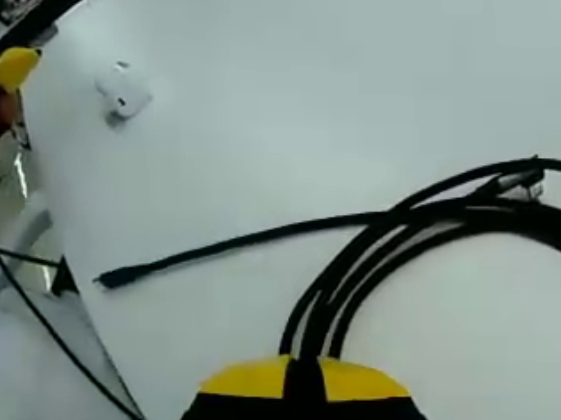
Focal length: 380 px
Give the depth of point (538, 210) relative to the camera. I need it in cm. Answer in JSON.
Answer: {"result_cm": 13.1}
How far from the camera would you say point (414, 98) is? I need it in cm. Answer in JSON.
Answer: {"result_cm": 19.6}
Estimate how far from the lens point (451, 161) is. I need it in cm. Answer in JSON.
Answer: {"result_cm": 16.6}
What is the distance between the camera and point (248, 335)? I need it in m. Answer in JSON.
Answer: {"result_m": 0.156}
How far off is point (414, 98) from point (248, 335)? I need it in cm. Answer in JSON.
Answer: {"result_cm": 15.2}
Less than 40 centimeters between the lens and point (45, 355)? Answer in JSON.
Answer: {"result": true}
